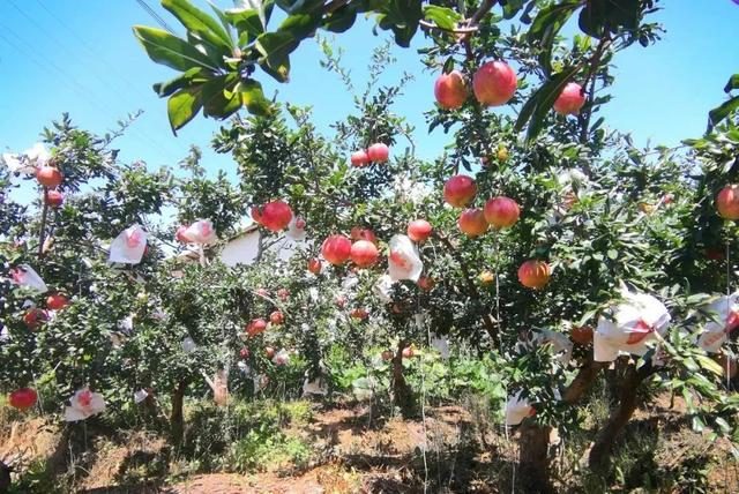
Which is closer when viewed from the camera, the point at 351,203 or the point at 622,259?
the point at 622,259

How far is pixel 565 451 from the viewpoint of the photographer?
138 inches

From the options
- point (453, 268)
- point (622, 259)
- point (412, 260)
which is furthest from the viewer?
point (453, 268)

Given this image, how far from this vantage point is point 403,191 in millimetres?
3262

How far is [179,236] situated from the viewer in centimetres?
427

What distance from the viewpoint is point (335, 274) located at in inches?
154

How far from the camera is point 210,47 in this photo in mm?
815

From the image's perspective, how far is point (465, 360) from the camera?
602 cm

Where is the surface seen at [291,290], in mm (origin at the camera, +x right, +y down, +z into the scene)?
(-813, 451, 5117)

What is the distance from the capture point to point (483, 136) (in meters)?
2.43

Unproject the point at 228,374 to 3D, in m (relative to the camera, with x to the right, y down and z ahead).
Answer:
(-1.58, 1.43, 5.49)

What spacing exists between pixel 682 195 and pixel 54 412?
6.41 m

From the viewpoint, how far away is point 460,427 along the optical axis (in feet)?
15.6

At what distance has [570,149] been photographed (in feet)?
8.02

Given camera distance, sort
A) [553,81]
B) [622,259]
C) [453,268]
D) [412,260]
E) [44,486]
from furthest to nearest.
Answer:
[44,486], [453,268], [412,260], [622,259], [553,81]

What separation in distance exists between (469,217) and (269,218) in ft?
3.43

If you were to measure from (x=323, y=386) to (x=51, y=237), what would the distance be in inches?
122

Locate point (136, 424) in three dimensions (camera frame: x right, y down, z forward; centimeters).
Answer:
(-260, 198, 548)

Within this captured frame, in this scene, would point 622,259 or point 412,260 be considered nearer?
point 622,259

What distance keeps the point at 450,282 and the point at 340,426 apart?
10.1 feet

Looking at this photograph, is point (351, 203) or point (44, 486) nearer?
point (351, 203)

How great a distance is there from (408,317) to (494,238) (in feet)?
4.60

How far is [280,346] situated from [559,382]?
463cm
